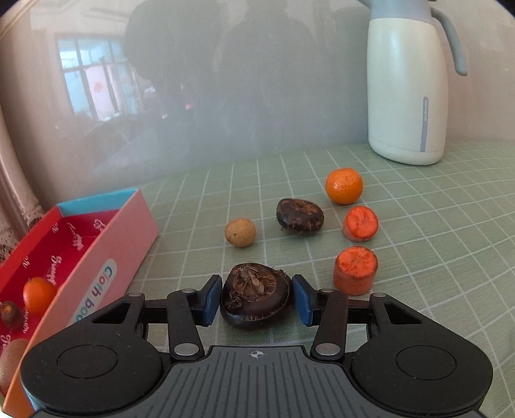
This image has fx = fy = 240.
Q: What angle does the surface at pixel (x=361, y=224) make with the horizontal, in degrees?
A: 31
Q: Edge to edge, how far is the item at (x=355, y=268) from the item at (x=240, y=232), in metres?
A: 0.079
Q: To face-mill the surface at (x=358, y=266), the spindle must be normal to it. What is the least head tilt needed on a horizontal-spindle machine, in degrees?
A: 86
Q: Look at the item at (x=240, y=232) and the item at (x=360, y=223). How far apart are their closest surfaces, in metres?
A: 0.078
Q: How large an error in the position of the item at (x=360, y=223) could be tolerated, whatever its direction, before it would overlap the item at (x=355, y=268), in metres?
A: 0.028
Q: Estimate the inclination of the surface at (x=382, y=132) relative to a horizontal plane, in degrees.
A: 89
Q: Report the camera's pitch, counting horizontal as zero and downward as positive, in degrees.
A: 34
